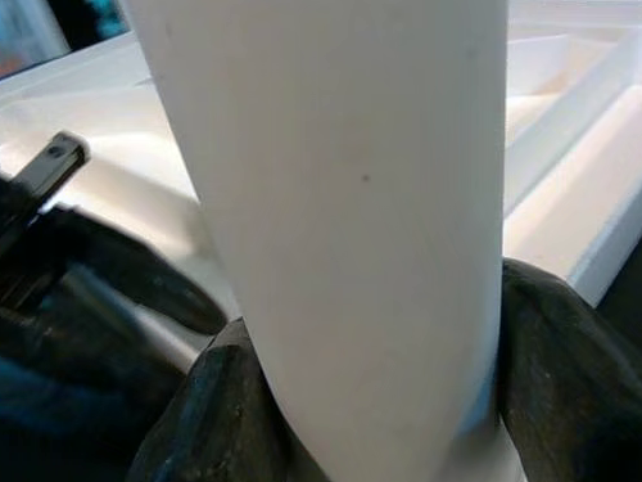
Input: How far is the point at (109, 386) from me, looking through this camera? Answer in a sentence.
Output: From the viewpoint of this photo, the point at (109, 386) is 15.4 cm away.
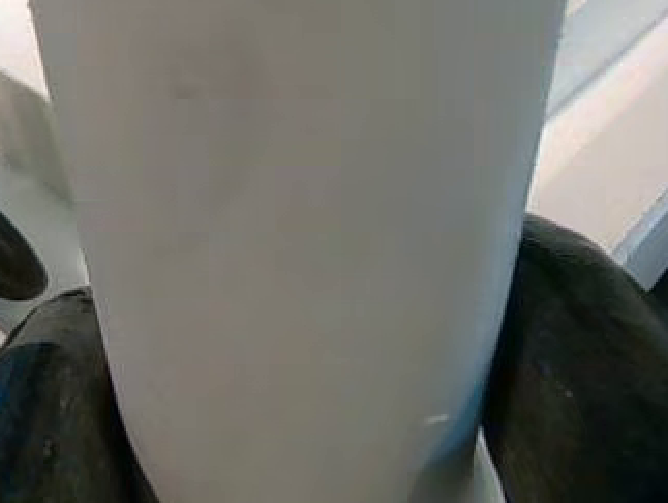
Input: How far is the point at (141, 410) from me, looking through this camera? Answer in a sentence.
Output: From the viewpoint of this photo, the point at (141, 410) is 6.8 cm away.
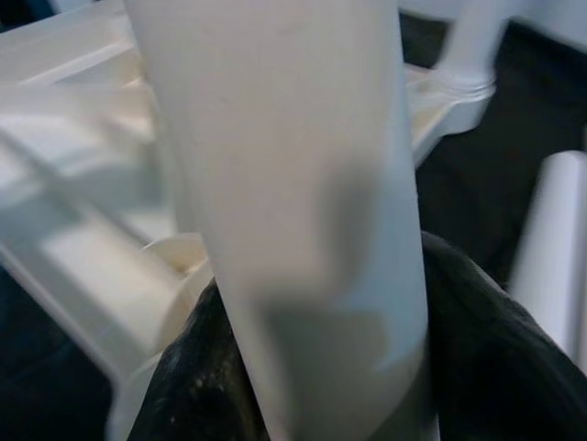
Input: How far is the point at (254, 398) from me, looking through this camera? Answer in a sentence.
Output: From the viewpoint of this photo, the point at (254, 398) is 6.4 cm away.
